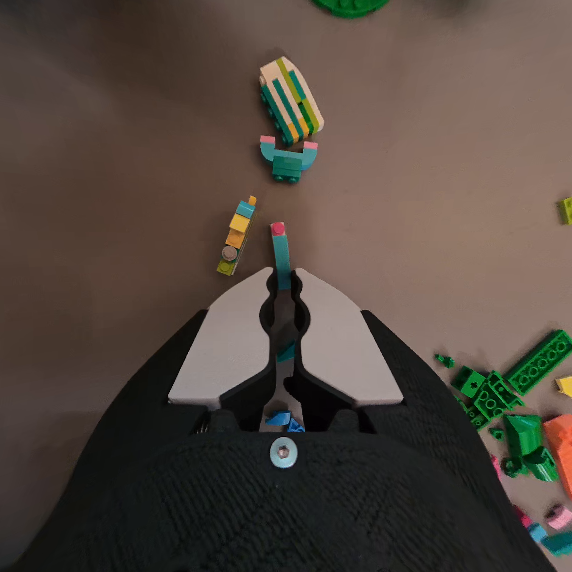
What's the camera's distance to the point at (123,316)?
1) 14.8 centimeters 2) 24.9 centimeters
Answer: 1)
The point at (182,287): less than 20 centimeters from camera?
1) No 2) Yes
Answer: 2)
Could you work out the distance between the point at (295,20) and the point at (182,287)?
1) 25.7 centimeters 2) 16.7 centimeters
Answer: 2)
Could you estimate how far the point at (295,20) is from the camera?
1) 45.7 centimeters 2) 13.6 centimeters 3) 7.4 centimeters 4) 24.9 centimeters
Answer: 2)
